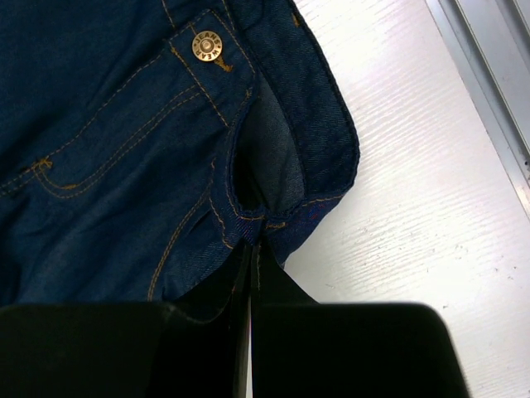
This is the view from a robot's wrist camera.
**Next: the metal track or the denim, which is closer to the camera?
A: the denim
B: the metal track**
B

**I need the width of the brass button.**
2.2 cm

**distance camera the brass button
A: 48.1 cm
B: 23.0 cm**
B

